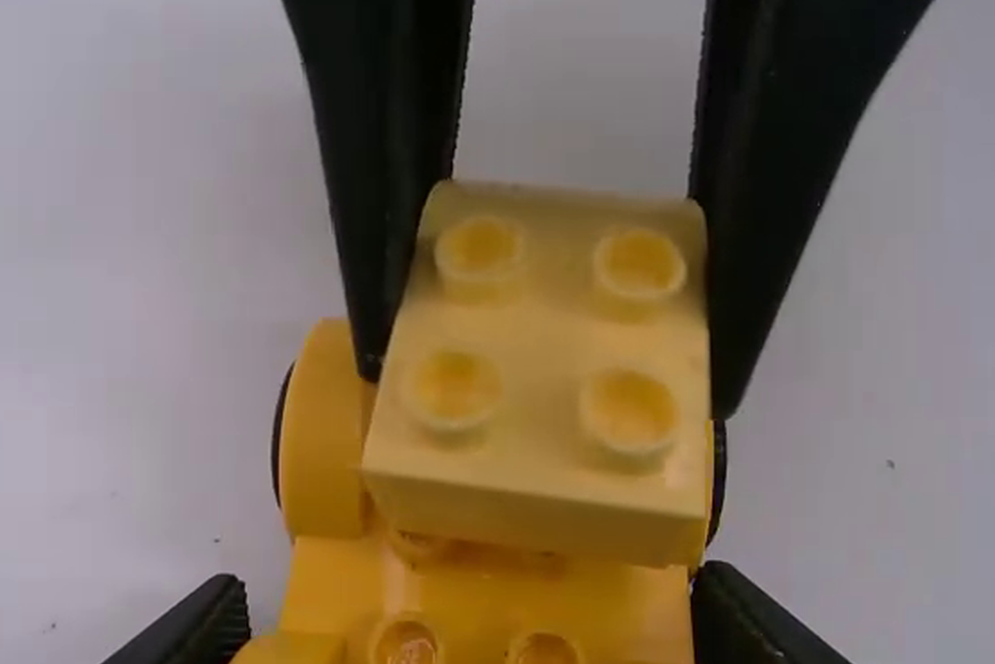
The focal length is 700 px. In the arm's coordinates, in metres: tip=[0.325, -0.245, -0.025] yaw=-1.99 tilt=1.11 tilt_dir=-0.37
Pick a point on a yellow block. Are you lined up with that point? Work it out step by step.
Yellow block: at (541, 419)
Spot straight below the gripper: (466, 609)
Offset right in the image ≈ 0.011 m
Offset up in the image ≈ 0.006 m
Image right, in the arm's axes = (cos(yaw), sin(yaw)) = (cos(-1.99), sin(-1.99)) = (-0.407, -0.913)
Image up, in the arm's axes = (-sin(yaw), cos(yaw)) = (0.913, -0.407)
Move = offset right × image right + offset up × image up = 0.011 × (-0.407, -0.913) + 0.006 × (0.913, -0.407) = (0.001, -0.012) m
Target = tip + move = (0.325, -0.245) + (0.001, -0.012) = (0.326, -0.257) m
Length of the move = √(0.001² + (-0.012)²) = 0.012 m
Lined up (within 0.02 m)? 0.012 < 0.02, so yes
